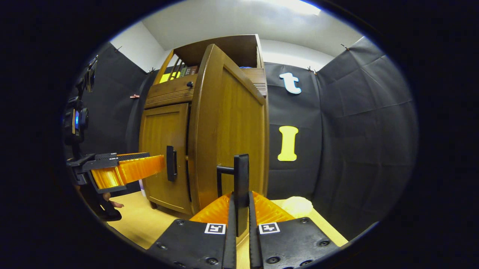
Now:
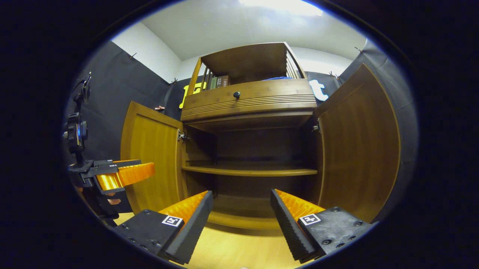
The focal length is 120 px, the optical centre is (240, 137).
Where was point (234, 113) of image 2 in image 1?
[185, 101]
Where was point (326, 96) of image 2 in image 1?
[299, 89]
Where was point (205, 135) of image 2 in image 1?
hidden
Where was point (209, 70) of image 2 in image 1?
[180, 61]
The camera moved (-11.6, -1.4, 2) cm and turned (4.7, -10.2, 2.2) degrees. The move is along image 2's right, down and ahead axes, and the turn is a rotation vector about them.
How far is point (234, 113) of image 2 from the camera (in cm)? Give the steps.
Same point in image 1: (185, 101)
Lens distortion: too large to triangulate
Estimated depth ≈ 43.3 cm
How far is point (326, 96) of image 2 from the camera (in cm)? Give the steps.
Same point in image 1: (299, 89)
Lens distortion: too large to triangulate
Estimated depth ≈ 83.7 cm
